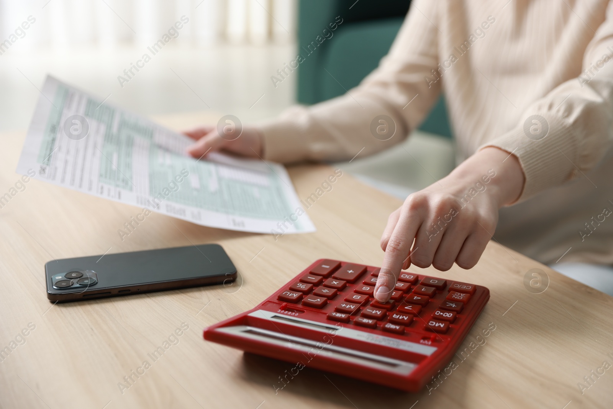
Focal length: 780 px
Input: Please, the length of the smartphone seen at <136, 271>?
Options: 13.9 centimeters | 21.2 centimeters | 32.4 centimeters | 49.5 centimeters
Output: 13.9 centimeters
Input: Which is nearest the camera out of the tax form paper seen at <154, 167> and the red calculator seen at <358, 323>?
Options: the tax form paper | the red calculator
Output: the red calculator
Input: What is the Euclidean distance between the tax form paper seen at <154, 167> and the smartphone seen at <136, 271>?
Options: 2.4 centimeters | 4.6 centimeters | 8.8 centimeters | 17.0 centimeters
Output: 17.0 centimeters
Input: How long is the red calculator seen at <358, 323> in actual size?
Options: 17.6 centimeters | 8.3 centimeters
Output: 17.6 centimeters
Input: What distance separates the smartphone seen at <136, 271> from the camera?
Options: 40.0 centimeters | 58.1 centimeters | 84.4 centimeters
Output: 58.1 centimeters
